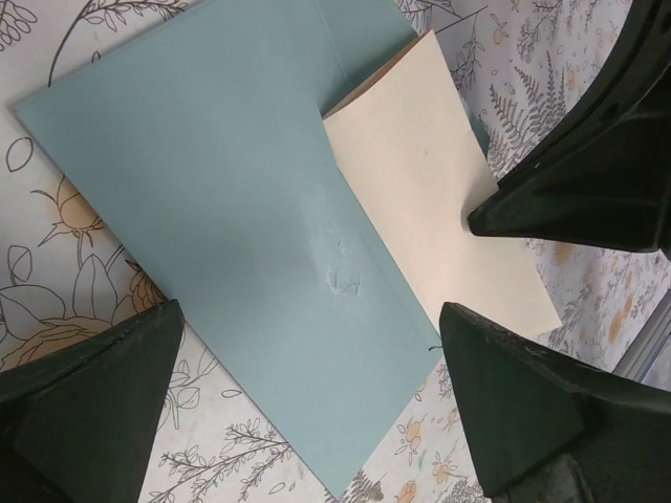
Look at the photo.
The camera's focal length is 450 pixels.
### Taking pixel (113,235) as the reference, how far behind it is pixel (606,45) in depth? [m]
0.230 m.

### Compare pixel (240,250) with pixel (486,139): which one is closer to the camera?
Pixel (240,250).

### Give the depth of pixel (247,265) relative to the camera. [m]
0.168 m.

### Range to pixel (307,190)? [m]
0.182 m.

### How far does the camera sit from pixel (166,455)? [m]
0.158 m.

### What's the 3D distance pixel (307,190) to pixel (606,45)? [m]
0.318 m.

### Measure how far pixel (240,250) and pixel (113,235) are from each other. [m]
0.046 m.

### Distance of pixel (486,139) relative to pixel (247,265)? [m]
0.171 m.

